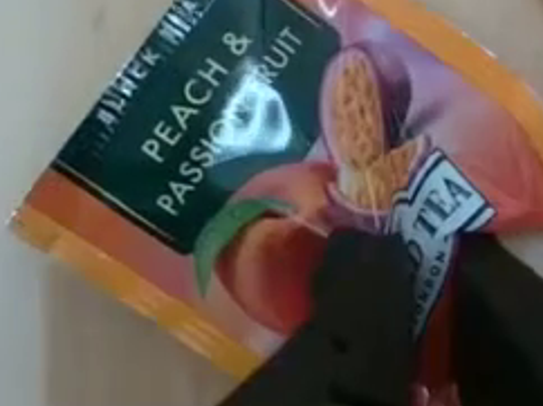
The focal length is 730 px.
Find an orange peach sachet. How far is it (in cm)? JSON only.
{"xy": [288, 140], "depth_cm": 9.9}
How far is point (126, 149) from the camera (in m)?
0.10
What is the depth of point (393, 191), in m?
0.10
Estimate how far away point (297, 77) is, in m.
0.10
